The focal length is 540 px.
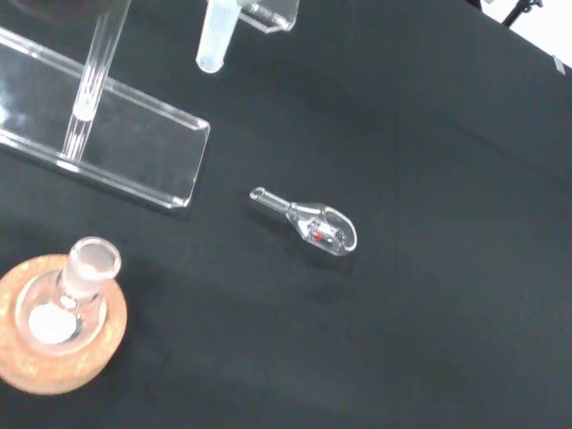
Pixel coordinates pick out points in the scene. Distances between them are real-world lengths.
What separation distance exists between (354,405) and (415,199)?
0.25m

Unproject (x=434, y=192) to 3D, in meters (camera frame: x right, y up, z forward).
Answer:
(0.167, 0.026, 0.624)

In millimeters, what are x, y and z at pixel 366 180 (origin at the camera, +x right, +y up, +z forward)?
(83, 37, 576)

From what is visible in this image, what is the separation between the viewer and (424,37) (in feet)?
2.61

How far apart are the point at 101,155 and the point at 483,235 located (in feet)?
1.39

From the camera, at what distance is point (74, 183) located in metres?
0.41

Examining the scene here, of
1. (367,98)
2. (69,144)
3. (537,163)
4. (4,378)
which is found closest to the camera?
(4,378)

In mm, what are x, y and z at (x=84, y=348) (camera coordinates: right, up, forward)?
(-120, -79, 325)

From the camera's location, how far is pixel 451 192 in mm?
640

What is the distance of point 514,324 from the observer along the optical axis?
1.893 ft

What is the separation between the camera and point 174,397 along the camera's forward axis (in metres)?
0.37

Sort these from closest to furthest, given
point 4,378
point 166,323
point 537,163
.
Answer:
1. point 4,378
2. point 166,323
3. point 537,163

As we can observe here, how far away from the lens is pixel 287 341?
17.02 inches

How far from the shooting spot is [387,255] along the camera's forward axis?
0.54m

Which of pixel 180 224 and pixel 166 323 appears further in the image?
pixel 180 224

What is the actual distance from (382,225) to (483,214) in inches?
6.52

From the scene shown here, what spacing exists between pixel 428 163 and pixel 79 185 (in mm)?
400

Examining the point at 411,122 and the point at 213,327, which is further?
the point at 411,122

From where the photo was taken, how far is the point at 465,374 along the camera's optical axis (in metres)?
0.51

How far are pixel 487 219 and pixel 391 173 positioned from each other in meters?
0.14

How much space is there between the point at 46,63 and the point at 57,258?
0.19m

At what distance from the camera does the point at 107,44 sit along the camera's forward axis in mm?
376

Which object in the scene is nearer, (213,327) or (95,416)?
(95,416)
